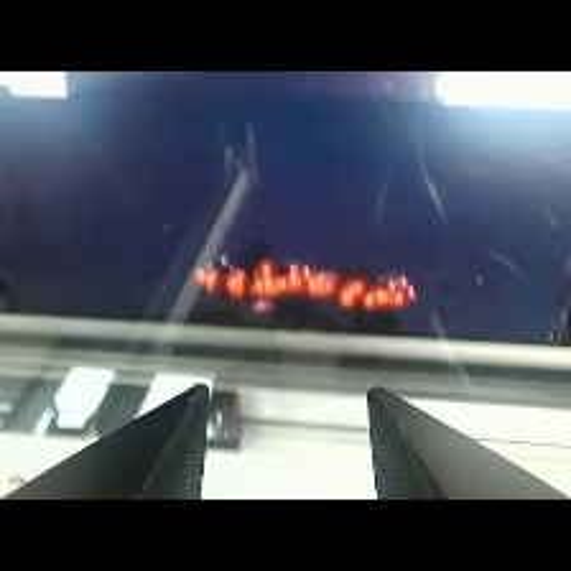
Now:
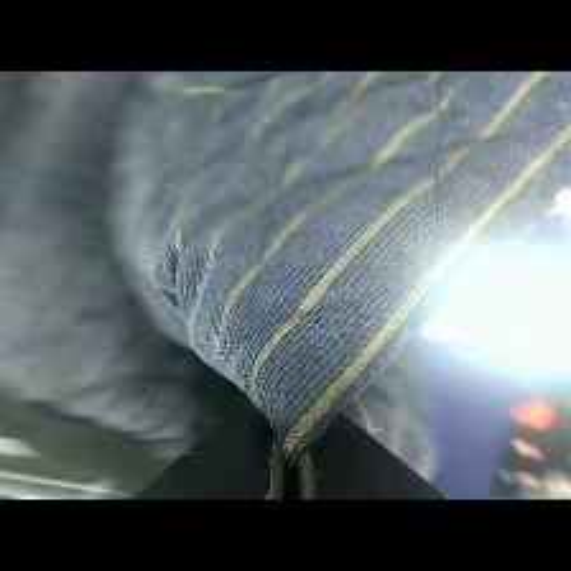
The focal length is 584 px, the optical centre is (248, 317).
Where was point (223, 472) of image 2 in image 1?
on the gripper
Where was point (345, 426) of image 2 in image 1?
on the gripper
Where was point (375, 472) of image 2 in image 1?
on the gripper
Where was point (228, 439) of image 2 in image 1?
on the gripper
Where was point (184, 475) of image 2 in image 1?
on the gripper
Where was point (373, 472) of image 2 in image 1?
on the gripper
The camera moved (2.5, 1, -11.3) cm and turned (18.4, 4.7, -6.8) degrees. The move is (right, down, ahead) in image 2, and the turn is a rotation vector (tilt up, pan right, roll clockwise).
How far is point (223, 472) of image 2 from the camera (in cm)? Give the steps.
Match in image 1: it moves with the camera, so can't triangulate
Depth ≈ 10.8 cm
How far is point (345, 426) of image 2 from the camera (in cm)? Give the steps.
Match in image 1: it moves with the camera, so can't triangulate
Depth ≈ 13.0 cm
